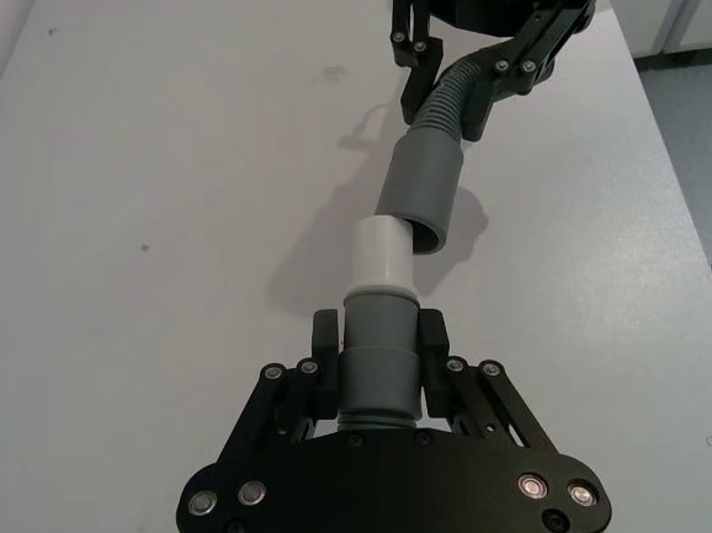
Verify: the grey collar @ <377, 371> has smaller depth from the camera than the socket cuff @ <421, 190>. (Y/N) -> Y.
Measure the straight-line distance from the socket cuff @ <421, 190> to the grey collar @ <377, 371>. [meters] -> 0.069
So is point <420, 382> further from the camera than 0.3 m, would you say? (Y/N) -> N.
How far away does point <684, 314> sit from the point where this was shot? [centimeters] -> 26.2
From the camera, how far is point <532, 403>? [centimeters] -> 24.3
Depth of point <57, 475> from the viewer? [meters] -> 0.232
